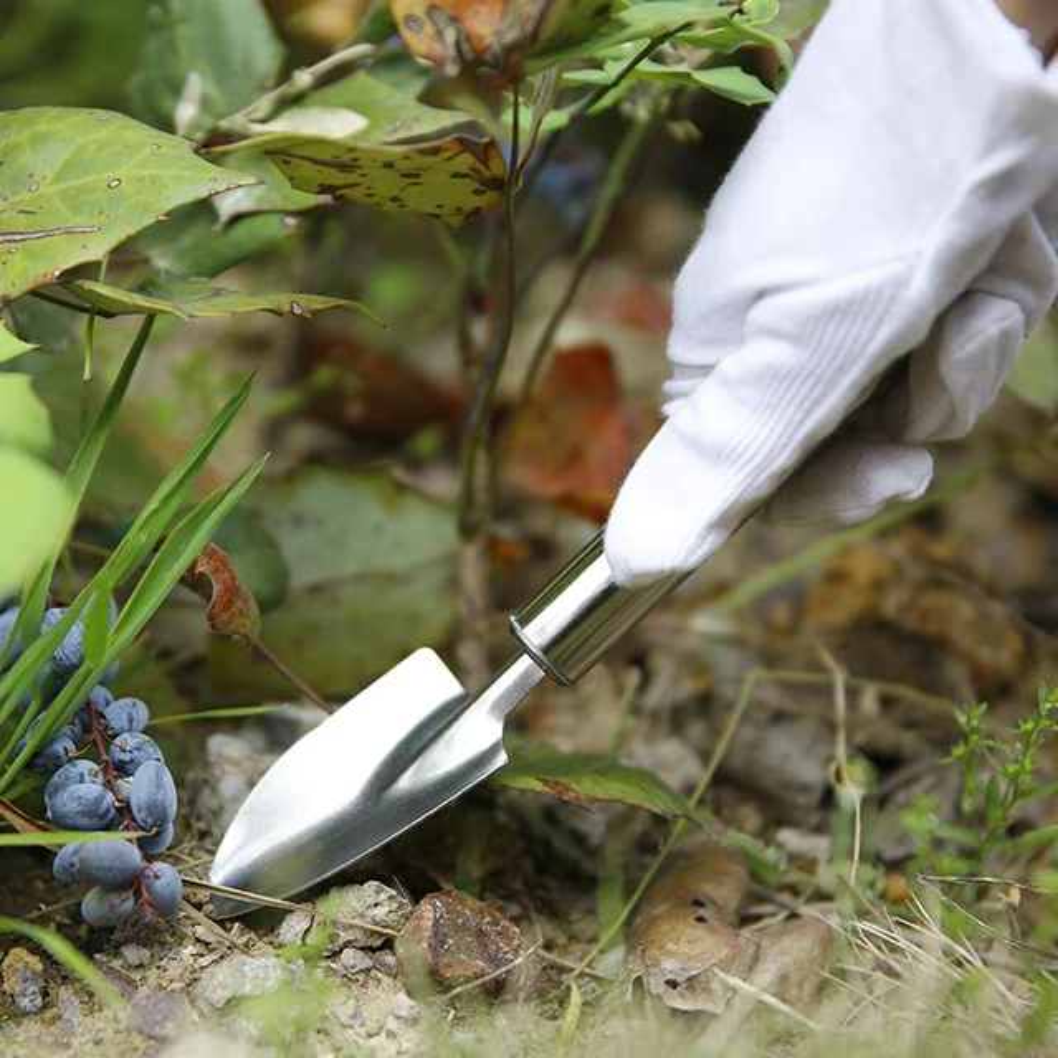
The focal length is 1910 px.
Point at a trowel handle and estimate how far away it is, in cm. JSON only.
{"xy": [604, 600], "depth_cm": 44.0}
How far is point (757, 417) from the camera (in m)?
0.407
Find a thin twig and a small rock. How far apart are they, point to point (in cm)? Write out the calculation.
Thin twig: pixel (483, 443), depth ≈ 55.6 cm
Small rock: pixel (455, 944), depth ≈ 43.4 cm
Difference in the image plane ≈ 11.9 cm
Depth difference = 55.6 − 43.4 = 12.2 cm
Distance = √(difference in the image plane² + depth difference²) = √(11.9² + 12.2²) = 17.0 cm
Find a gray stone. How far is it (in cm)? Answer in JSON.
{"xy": [240, 979], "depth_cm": 42.0}
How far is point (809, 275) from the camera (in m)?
0.400
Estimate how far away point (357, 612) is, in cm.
56.6
